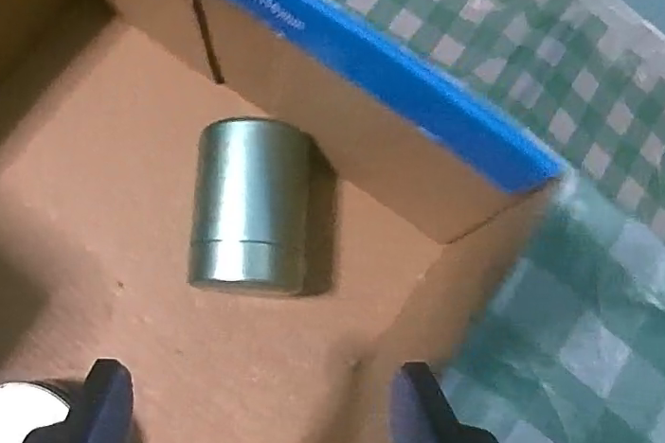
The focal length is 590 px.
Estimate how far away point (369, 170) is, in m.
0.225
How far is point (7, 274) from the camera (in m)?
0.249
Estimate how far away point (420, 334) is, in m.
0.175
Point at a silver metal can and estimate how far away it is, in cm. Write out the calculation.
Pixel: (256, 166)
Edges: (246, 290), (256, 119)
Size in pixels = √((256 − 246)² + (290 − 119)²) = 171 px
Physical size ≈ 6.3 cm
Depth = focal length × physical size ÷ size in pixels = 590 × 6.3 ÷ 171 = 21.7 cm
